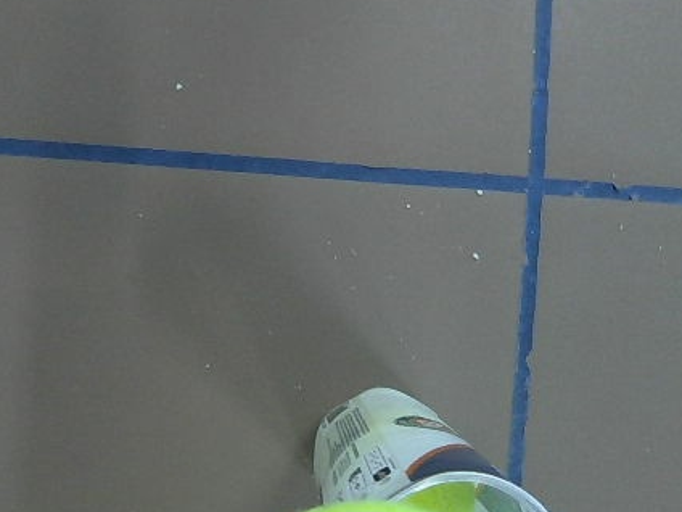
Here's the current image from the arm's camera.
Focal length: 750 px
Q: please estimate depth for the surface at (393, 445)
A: 0.290 metres.
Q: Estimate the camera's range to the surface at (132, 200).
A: 0.426 metres.
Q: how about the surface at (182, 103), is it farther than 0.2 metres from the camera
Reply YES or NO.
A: YES.
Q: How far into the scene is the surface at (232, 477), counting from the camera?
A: 0.426 metres.
